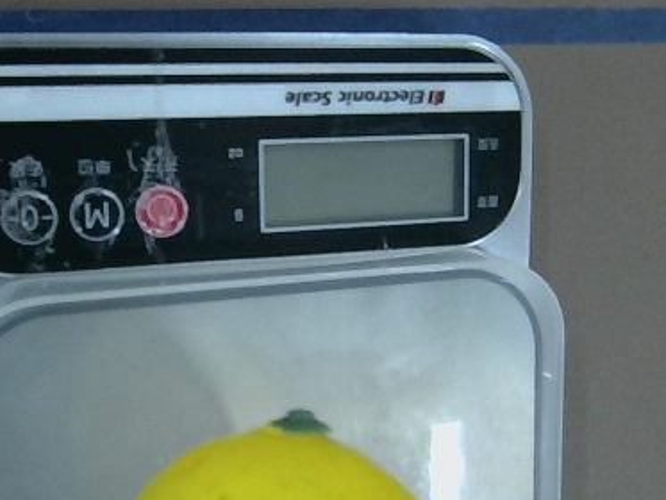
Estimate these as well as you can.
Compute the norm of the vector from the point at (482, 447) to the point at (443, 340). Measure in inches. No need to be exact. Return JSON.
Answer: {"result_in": 1}
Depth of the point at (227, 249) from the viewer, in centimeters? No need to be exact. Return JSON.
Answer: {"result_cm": 18}
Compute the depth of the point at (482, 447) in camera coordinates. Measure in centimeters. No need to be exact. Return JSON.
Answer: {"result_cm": 21}
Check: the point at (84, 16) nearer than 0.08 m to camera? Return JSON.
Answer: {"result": false}
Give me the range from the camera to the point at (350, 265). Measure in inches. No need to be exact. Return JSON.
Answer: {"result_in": 8}
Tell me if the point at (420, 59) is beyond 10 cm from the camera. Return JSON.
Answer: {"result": true}
